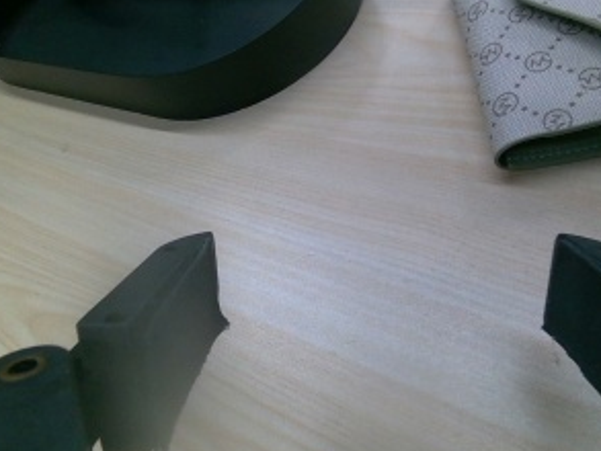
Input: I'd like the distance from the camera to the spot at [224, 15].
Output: 25.7 centimetres
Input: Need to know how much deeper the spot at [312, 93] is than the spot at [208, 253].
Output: 10.7 centimetres
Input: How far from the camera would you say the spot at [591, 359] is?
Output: 7.9 centimetres
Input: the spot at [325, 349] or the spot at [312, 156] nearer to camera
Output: The spot at [325, 349]
